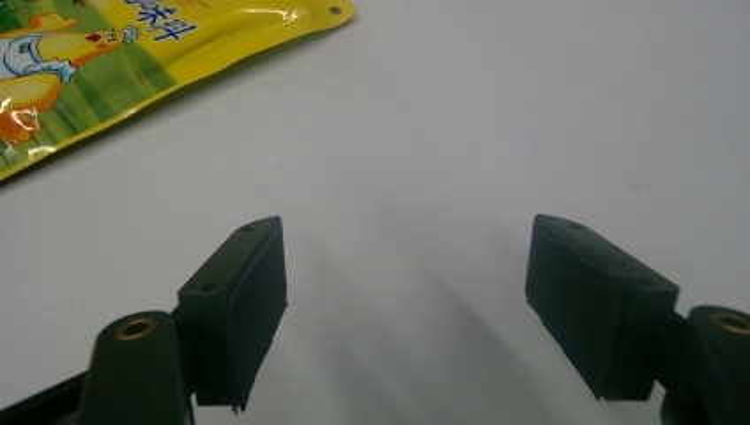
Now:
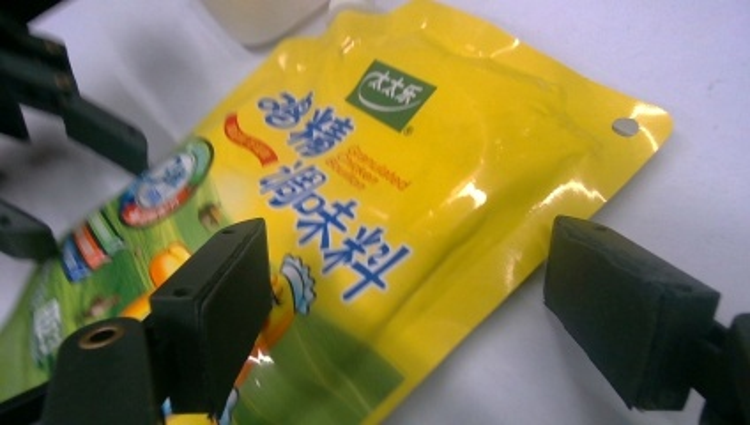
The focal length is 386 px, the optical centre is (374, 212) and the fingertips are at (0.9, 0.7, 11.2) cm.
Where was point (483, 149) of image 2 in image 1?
out of view
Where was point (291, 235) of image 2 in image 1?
[133, 16]
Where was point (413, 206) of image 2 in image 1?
[208, 13]
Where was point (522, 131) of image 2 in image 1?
out of view
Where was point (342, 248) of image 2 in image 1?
[162, 25]
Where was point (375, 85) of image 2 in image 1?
out of view
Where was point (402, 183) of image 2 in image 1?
[207, 6]
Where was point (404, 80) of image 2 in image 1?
out of view
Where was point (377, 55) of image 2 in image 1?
out of view
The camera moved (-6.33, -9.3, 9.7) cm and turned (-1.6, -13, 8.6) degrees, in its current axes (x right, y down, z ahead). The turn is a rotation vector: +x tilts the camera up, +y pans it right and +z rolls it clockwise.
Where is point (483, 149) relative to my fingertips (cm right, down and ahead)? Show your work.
Match in image 1: out of view, so can't triangulate
Estimated depth ≈ 11.1 cm
Right of the camera = (x - centre x) * depth / focal length = (483 - 374) * 11.1 / 386 = 3.1 cm
Down from the camera = (y - centre y) * depth / focal length = (149 - 212) * 11.1 / 386 = -1.8 cm
From the fingertips = (right, down, depth) - fingertips = (3.1, -1.8, 11.1) - (0.9, 0.7, 11.2) = (2.2, -2.5, -0.1) cm
Would closing now pinch that exact spot? no
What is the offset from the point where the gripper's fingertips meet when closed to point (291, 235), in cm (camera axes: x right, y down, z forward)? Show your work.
Match in image 1: (133, 16)
Lens distortion: small
Without the rotation = (133, 16) rotated by (1.6, 13, -8.6) degrees = (215, 53)
Parallax in y = 53 - 235 = -182 px
Pixels from centre = 53 - 212 = -159 px
Depth = (focal length * move down - pixels from centre * move ahead) / parallax = (386 * (-9.3) - (-159) * 9.7) / (-182) = (-3589.8 - (-1542.3)) / (-182) = -2047.5 / (-182) = 11.2 cm
Right of the camera = (x - centre x) * depth / focal length = (291 - 374) * 11.2 / 386 = -2.4 cm
Down from the camera = (y - centre y) * depth / focal length = (235 - 212) * 11.2 / 386 = 0.7 cm
From the fingertips = (right, down, depth) - fingertips = (-2.4, 0.7, 11.2) - (0.9, 0.7, 11.2) = (-3.3, 0.0, 0.0) cm
Would closing now pinch that exact spot? maybe
